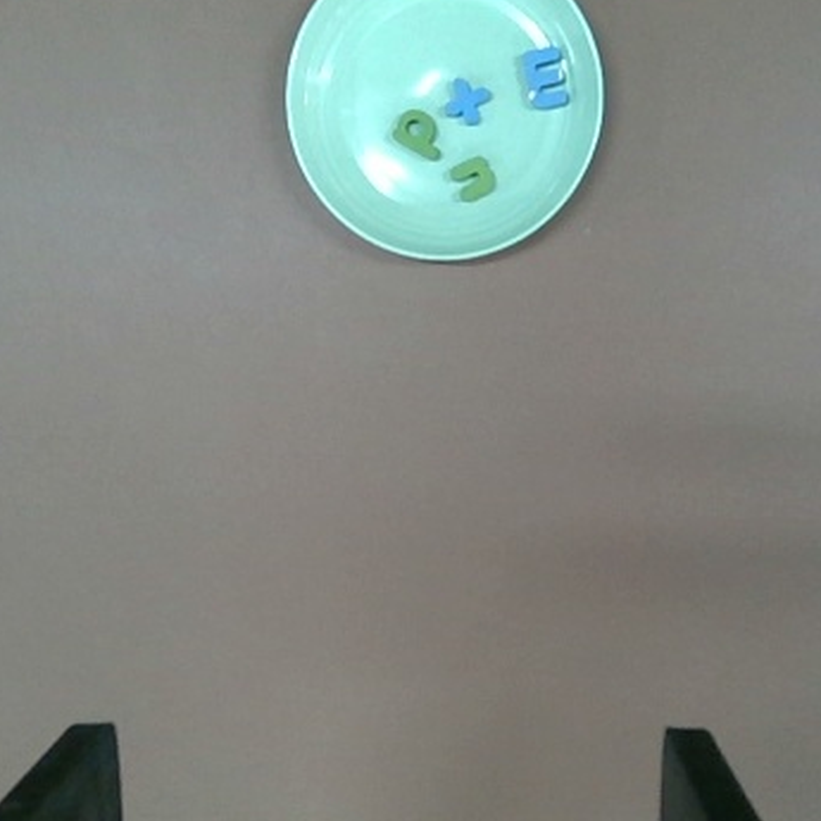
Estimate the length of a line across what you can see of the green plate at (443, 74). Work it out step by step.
Actual span ≈ 20.0 cm
Edges: (286, 97), (603, 97)
Span in the image = 603 - 286 = 317 px
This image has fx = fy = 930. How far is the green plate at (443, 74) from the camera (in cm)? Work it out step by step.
Depth = focal length · actual span / span in the image = 930 · 20.0 / 317 = 58.7 cm
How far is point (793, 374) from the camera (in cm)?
62.3
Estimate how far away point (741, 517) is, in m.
0.637
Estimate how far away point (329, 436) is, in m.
0.634
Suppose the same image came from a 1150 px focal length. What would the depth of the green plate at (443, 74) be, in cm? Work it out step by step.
Depth = focal length · actual span / span in the image = 1150 · 20.0 / 317 = 72.6 cm
